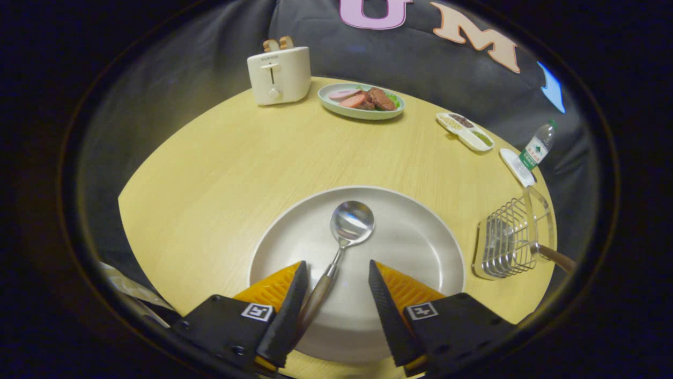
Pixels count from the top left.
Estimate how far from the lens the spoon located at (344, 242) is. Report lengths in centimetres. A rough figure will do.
17

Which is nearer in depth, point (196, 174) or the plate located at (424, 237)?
plate located at (424, 237)

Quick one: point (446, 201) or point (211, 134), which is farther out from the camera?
point (211, 134)

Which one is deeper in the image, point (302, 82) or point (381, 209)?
point (302, 82)

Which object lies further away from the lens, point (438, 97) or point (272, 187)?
point (438, 97)

